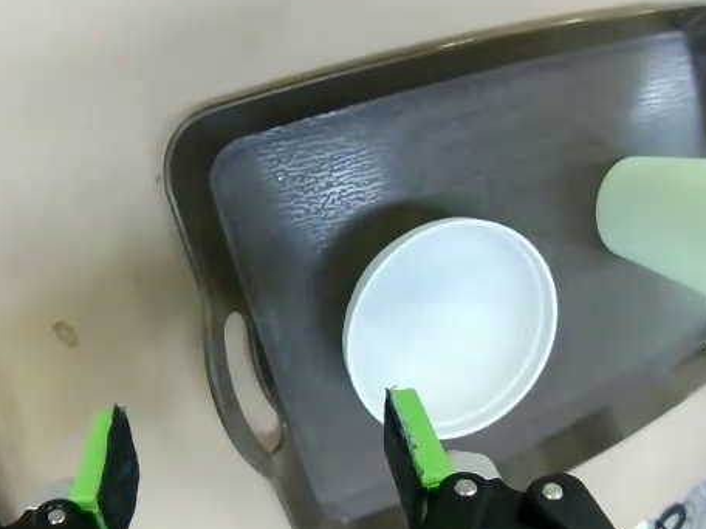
Of the pair the point at (220, 118) and the bowl at (451, 320), the one farther out is the bowl at (451, 320).
The point at (387, 14) appears at a camera distance of 11.1 inches.
Measured in 3D, the distance from the bowl at (451, 320) to the point at (220, 118) is 6.7 inches.
